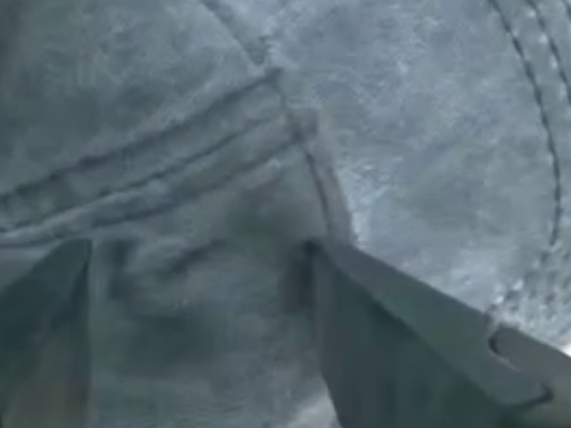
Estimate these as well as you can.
distance between the point at (x=335, y=29) and the crown at (x=200, y=266) = 4cm.
camera depth of the point at (x=335, y=29) = 11cm.
the point at (x=522, y=359) observed depth = 8cm.
estimated depth of the point at (x=103, y=309) = 11cm.
measured distance the point at (x=278, y=331) to the point at (x=346, y=101) = 4cm.
the crown at (x=200, y=266) distance to camera = 11cm.
